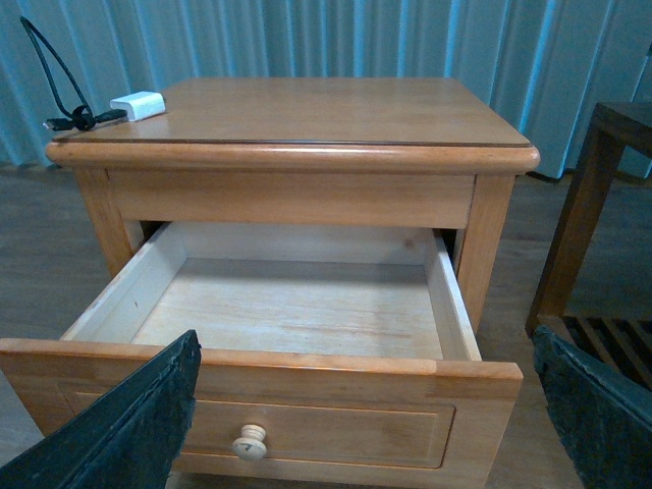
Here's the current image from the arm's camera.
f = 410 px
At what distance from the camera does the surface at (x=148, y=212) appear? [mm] 437 millimeters from the camera.
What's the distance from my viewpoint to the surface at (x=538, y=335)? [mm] Around 97 millimeters.
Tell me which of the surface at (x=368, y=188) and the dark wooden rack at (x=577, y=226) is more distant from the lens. The dark wooden rack at (x=577, y=226).
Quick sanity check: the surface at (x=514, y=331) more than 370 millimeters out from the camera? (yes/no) Yes
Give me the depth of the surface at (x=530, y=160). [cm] 36.5 centimeters or so.
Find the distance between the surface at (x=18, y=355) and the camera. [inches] 11.3 inches from the camera.
